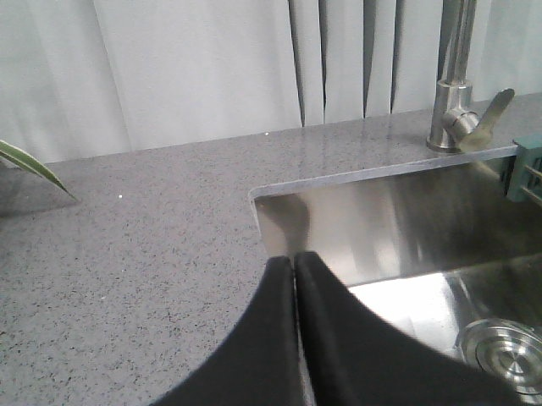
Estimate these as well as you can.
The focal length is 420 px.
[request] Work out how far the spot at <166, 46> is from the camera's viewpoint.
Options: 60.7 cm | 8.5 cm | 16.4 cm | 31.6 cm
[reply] 60.7 cm
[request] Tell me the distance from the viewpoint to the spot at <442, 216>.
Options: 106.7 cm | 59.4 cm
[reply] 59.4 cm
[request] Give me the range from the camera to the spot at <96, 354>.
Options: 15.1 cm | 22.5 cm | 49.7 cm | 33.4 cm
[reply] 33.4 cm
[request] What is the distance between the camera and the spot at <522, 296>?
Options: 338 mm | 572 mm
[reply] 572 mm
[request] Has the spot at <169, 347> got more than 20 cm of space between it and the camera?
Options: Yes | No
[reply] Yes
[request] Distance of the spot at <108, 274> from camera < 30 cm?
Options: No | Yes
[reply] No
